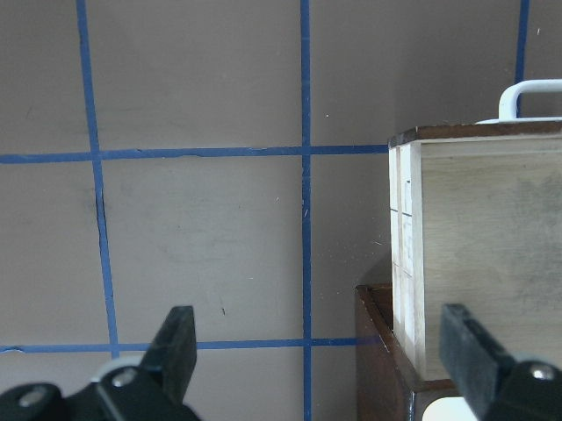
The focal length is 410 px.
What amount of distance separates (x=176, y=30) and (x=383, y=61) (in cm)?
22.8

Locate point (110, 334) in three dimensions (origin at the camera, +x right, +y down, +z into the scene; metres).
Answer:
(-0.218, 0.154, 0.503)

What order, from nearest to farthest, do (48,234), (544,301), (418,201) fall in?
(418,201), (544,301), (48,234)

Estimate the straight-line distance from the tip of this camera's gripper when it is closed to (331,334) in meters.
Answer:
0.370

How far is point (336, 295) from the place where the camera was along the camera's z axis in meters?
0.499

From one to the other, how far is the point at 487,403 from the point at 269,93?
41.8 centimetres

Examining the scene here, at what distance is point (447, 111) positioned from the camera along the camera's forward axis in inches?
18.23

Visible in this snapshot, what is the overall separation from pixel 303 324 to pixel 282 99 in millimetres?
270

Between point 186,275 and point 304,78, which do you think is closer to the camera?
point 304,78

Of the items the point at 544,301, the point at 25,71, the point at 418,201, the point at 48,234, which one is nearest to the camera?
the point at 418,201

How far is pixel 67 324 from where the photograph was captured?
1.640ft

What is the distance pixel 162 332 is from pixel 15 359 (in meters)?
0.510

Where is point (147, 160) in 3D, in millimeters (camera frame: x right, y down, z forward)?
(-159, -57, 467)

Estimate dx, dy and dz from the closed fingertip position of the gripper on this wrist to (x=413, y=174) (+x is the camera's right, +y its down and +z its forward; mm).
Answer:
(84, -66, 155)

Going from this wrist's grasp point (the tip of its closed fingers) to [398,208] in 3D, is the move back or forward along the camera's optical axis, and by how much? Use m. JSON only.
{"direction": "forward", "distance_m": 0.195}

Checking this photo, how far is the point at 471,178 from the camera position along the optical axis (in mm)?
359

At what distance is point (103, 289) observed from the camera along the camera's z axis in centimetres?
49.3

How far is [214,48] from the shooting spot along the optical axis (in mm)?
447

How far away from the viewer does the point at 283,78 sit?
0.454 m

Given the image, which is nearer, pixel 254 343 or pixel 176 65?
pixel 176 65

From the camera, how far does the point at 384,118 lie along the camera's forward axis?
18.25 inches

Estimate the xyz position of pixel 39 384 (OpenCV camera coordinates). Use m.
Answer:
(-0.059, 0.042, 0.098)

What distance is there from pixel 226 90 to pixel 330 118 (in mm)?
121

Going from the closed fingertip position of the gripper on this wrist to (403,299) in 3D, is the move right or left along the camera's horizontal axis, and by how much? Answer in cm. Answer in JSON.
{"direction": "right", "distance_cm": 8.7}

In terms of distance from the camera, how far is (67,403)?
97 mm

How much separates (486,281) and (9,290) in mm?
529
